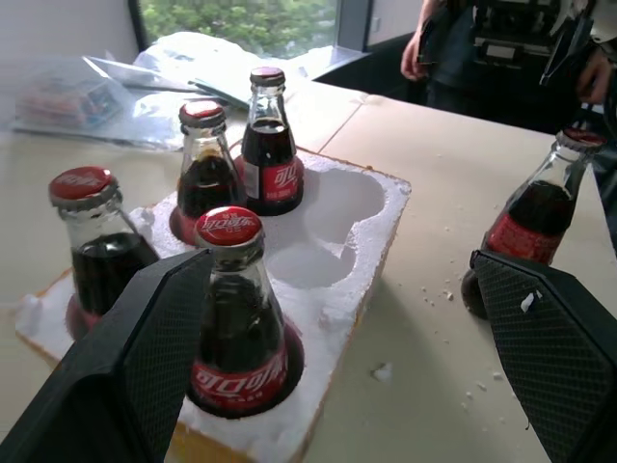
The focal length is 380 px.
Give me the range from the camera to the point at column 104, row 297. [centimeters] 19.0
the depth at the point at column 179, row 236? [centimeters] 26.5
Compute the depth of the point at column 402, row 201 in camera coordinates. [centimeters] 31.0
Which one is deeper in the image, the point at column 539, row 392 or the point at column 297, row 338? point at column 297, row 338
